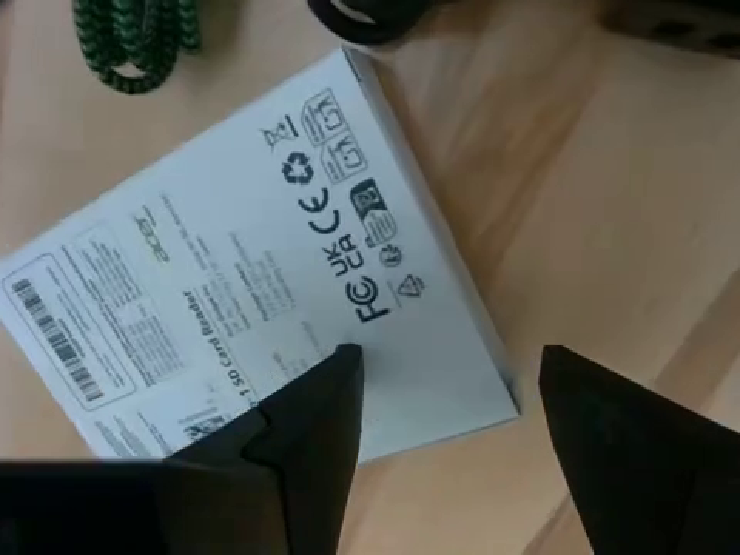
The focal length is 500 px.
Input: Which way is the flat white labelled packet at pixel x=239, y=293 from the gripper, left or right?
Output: Left, no doubt.
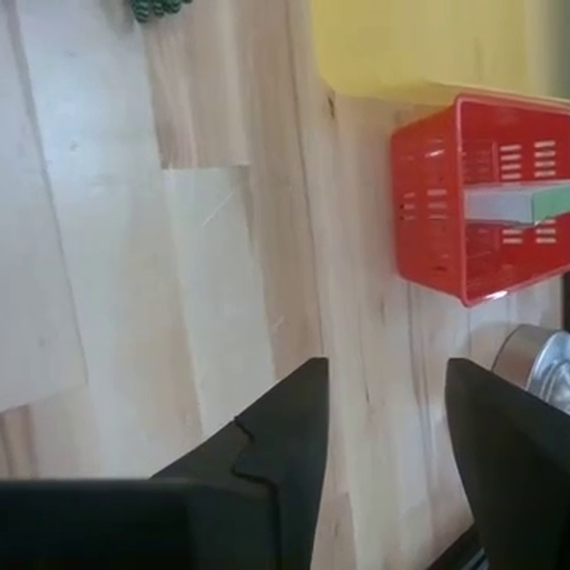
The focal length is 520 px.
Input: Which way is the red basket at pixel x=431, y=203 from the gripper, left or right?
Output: Right, no doubt.
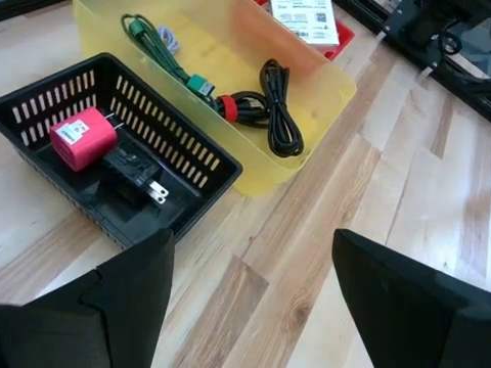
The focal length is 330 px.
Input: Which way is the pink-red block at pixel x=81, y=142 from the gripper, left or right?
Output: Left, no doubt.
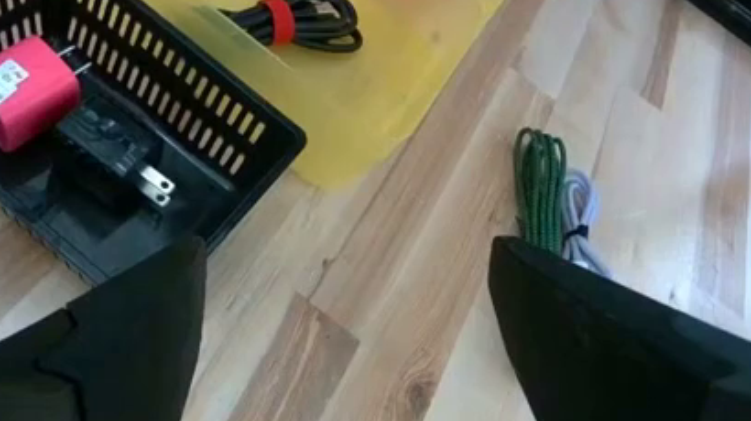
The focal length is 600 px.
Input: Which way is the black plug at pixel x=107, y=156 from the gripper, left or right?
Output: Left, no doubt.
